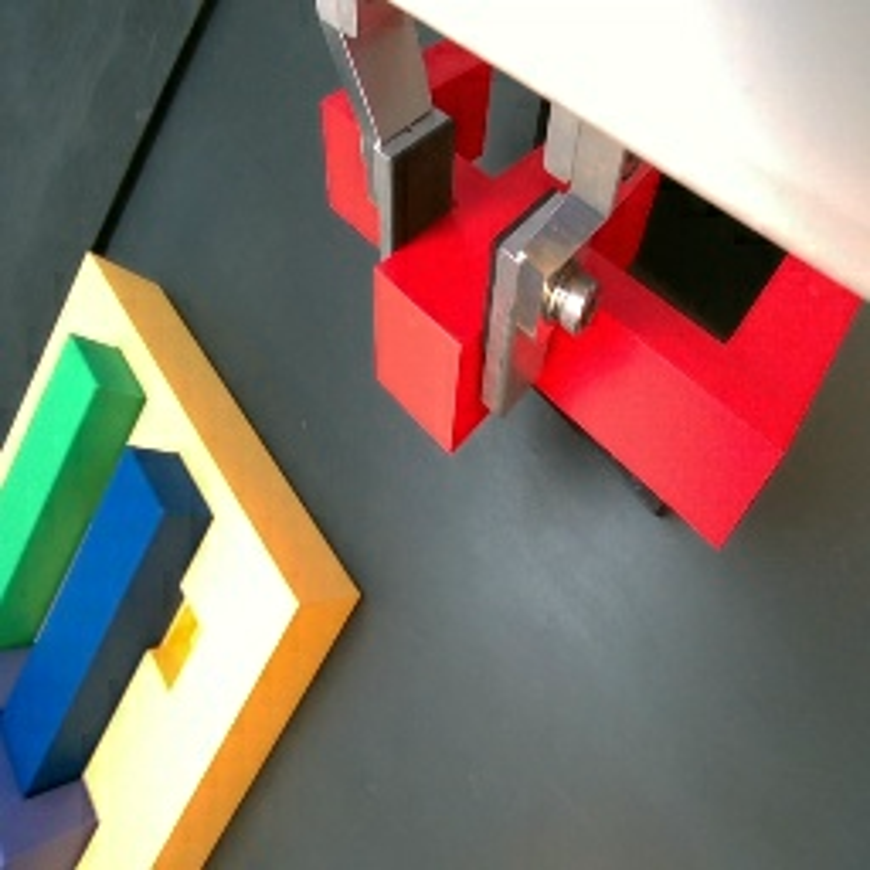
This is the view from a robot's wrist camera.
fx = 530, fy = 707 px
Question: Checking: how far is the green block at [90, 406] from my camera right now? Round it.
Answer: 0.27 m

